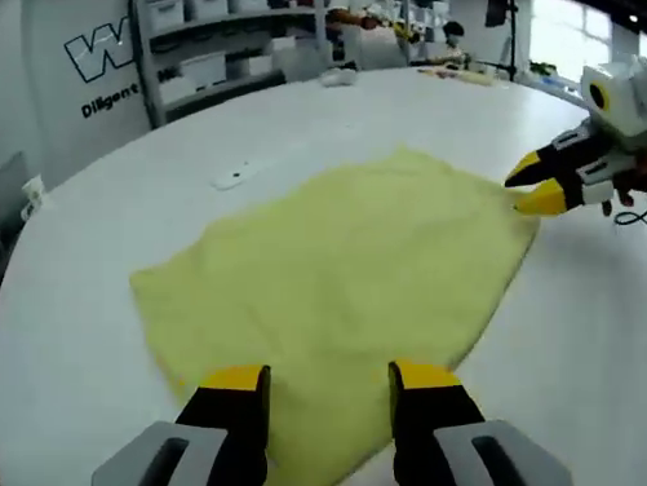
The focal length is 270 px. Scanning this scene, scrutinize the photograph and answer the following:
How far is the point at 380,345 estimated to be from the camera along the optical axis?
15.0 cm

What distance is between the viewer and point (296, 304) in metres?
0.180

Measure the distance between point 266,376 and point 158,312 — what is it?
13.1 centimetres

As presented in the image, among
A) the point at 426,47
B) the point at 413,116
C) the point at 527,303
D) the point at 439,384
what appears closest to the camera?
the point at 439,384

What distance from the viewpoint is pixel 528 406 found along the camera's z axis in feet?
0.351

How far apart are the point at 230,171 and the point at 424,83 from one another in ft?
2.830

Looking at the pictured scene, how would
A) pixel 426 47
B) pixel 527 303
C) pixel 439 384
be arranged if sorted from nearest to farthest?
pixel 439 384 < pixel 527 303 < pixel 426 47

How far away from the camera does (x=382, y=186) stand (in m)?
0.284

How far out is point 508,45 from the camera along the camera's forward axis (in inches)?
52.32

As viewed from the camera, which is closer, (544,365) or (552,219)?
(544,365)

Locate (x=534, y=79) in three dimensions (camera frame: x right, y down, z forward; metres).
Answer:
(2.360, -1.852, 1.988)

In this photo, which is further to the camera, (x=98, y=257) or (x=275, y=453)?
(x=98, y=257)

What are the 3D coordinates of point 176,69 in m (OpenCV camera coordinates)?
(-1.179, -1.357, 1.614)

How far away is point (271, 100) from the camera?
723 mm

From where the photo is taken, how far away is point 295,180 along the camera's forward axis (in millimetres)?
320

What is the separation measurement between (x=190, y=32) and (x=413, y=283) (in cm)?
242.3

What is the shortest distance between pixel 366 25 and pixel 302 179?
129.6 centimetres

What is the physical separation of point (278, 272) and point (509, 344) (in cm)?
17.3

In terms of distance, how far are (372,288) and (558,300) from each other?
158 millimetres

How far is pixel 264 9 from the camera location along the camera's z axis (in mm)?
1517

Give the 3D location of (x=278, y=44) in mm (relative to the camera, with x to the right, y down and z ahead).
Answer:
(-397, -1652, 1838)

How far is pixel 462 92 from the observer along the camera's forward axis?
29.92 inches

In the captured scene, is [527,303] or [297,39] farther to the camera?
[297,39]
